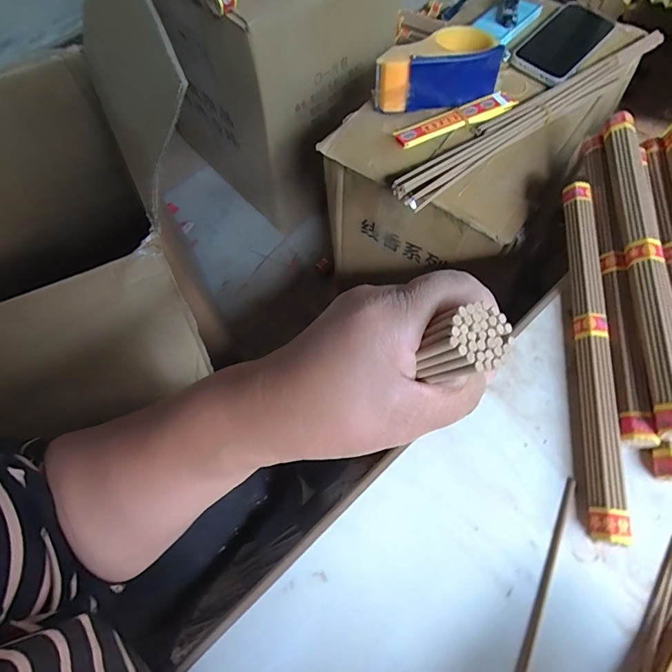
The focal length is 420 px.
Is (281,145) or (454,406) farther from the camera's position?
(281,145)

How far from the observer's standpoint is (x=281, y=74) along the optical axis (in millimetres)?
648

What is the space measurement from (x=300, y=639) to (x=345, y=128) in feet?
1.744

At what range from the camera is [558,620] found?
287 mm

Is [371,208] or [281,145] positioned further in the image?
[281,145]

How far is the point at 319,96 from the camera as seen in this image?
0.740m

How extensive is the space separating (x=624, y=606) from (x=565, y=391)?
0.153 m

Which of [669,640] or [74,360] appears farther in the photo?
[74,360]

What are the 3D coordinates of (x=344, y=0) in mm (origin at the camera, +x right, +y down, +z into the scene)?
(13, -511, 641)

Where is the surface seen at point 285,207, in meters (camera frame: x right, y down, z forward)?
(-0.108, -0.274, 0.896)

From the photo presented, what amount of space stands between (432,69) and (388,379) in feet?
1.532

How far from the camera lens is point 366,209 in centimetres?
56.8

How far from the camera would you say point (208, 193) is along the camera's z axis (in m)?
0.990

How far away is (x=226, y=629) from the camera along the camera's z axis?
0.290 m

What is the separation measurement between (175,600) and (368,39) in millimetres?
845

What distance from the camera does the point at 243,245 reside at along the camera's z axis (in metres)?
0.953

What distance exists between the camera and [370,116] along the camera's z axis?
53.5cm

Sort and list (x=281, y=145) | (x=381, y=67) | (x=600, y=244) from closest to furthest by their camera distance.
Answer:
1. (x=600, y=244)
2. (x=381, y=67)
3. (x=281, y=145)

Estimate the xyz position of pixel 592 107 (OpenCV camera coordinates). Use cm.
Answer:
(32.5, -28.9, 53.4)

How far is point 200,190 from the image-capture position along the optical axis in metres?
0.996

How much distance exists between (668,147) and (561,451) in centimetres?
32.8

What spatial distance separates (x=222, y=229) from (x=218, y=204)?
2.30 inches

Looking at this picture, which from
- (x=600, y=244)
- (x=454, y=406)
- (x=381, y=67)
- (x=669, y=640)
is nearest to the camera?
(x=454, y=406)
